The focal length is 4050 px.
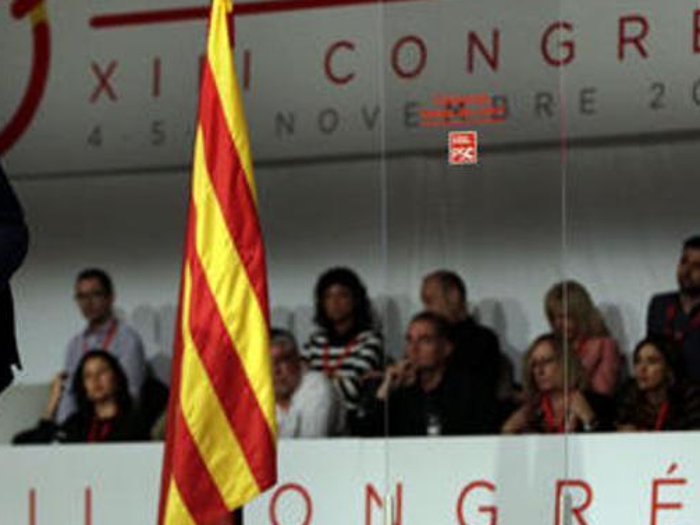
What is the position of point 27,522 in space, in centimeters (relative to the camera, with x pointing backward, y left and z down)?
(-1246, 99, 80)

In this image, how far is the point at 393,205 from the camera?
31.3 ft

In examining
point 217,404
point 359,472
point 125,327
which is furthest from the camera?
point 125,327

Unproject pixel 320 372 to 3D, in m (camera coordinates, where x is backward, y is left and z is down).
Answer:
(-13.01, 0.09, 0.35)

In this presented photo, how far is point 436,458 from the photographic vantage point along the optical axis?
10.1 meters

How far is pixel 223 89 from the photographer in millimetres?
9646

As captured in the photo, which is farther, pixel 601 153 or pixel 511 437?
pixel 601 153

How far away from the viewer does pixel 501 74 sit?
9297mm

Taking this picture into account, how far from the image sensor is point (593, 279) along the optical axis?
1278 centimetres

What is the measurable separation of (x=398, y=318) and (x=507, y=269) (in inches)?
20.5

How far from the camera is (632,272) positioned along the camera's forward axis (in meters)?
12.8

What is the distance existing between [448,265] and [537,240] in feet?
3.16

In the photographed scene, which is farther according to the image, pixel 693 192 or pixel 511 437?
pixel 693 192

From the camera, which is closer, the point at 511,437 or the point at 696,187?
the point at 511,437

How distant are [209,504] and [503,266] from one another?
1.31m

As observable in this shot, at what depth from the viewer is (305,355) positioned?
13344mm

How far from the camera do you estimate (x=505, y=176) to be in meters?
9.69

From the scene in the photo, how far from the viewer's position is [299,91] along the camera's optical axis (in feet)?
45.6

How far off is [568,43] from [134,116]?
323 cm

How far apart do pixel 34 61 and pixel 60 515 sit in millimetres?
2821

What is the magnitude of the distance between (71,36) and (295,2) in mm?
1133

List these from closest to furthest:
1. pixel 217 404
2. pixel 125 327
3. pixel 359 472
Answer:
pixel 217 404
pixel 359 472
pixel 125 327

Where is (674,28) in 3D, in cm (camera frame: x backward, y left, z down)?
(-1257, -101, -73)
